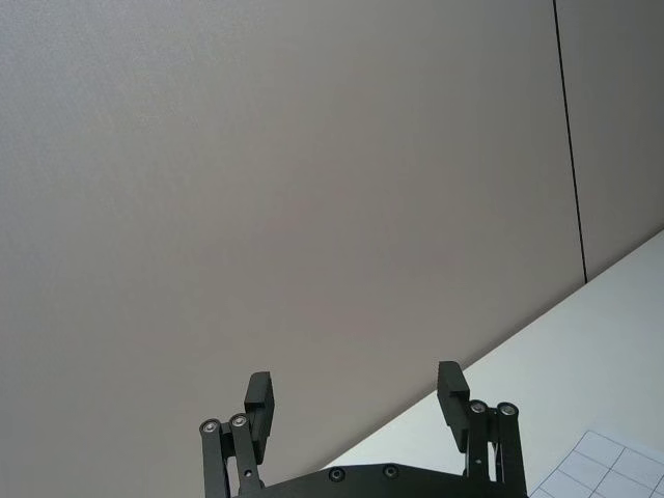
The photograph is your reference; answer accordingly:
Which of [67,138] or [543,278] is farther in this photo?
[543,278]

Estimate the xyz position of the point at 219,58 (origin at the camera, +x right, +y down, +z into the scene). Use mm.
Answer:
(-89, -153, 324)

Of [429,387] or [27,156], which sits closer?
[27,156]

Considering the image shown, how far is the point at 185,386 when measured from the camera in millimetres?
353

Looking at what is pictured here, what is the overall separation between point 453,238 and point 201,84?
30.3cm

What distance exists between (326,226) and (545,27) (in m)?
0.370

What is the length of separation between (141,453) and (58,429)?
6.8cm

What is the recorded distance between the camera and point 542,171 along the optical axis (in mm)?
517

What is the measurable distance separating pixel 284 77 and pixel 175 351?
0.250 meters

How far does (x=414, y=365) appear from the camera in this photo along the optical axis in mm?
464

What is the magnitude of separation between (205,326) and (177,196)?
111 mm

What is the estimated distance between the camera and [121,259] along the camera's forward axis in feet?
1.031

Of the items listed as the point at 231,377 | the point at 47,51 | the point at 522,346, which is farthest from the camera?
the point at 522,346

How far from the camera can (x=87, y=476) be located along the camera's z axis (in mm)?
330

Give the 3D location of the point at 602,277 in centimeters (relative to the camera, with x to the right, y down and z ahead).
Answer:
(37.9, 3.7, 56.6)

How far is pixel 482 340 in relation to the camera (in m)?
0.513

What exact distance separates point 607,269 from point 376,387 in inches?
16.90

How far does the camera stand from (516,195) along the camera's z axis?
0.499 meters

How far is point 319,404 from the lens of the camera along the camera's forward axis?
41.3cm

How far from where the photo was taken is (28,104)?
0.277 m

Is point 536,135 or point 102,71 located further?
point 536,135

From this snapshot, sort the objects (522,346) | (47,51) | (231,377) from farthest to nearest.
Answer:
(522,346)
(231,377)
(47,51)

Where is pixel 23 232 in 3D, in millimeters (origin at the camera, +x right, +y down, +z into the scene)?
(-216, -13, 284)
